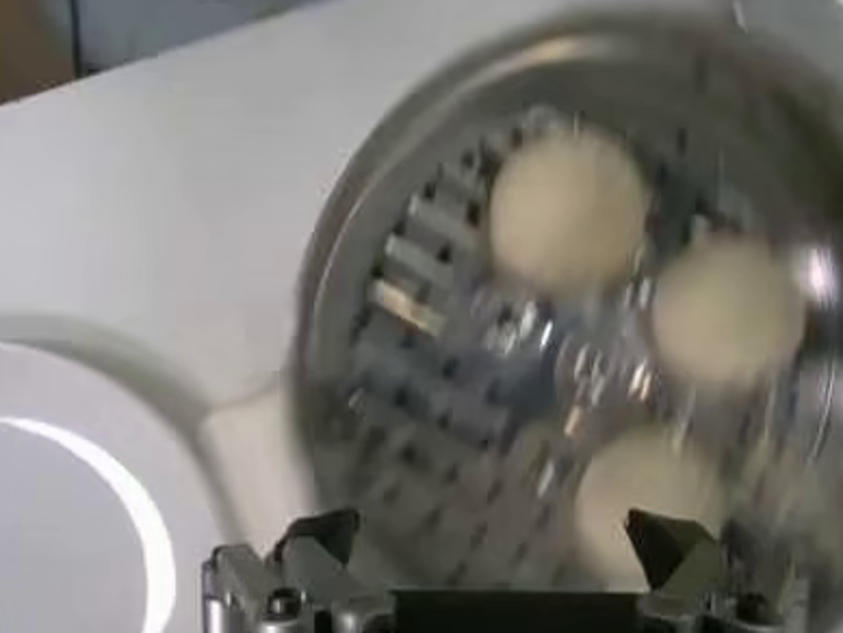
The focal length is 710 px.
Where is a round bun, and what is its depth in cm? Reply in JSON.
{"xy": [571, 196], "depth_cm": 34.4}
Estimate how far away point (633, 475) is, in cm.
34.2
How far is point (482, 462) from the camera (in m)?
0.360
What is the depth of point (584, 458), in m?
0.367
